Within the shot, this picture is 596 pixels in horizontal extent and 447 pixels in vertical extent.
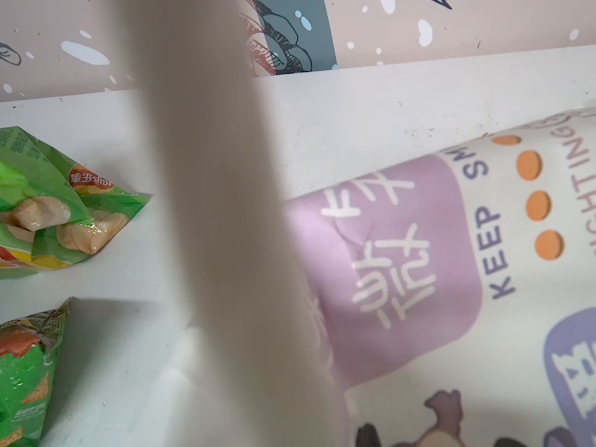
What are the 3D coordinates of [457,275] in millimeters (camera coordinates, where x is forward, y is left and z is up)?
(109, -52, -16)

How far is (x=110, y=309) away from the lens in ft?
1.12

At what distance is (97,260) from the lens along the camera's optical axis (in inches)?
15.19

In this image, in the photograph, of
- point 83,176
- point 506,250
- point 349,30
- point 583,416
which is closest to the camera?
point 583,416

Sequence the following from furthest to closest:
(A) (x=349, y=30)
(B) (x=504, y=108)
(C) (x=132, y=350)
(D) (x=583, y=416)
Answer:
1. (A) (x=349, y=30)
2. (B) (x=504, y=108)
3. (C) (x=132, y=350)
4. (D) (x=583, y=416)

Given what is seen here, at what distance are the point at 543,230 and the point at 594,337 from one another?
3.2 cm

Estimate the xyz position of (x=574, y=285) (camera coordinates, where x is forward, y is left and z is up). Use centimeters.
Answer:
(9.5, -8.2, -1.7)

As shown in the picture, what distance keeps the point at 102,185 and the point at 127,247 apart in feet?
0.21

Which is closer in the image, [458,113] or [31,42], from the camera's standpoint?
[458,113]

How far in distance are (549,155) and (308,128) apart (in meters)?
0.32

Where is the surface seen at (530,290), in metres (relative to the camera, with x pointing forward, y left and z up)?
(0.100, -0.071, -0.019)

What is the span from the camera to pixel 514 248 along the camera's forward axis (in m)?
0.10

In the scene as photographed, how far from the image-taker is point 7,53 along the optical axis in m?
0.62

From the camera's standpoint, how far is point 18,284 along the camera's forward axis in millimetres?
400

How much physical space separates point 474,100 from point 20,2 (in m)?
0.59

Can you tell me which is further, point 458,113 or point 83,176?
point 83,176

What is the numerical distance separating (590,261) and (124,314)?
0.34m

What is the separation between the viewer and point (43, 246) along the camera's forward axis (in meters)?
0.34

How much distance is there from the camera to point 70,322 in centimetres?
34.9

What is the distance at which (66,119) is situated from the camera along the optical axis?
1.908 ft

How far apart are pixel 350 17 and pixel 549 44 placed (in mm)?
230

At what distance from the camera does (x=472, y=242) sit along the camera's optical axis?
0.359ft

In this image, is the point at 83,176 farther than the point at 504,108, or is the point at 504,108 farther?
the point at 83,176
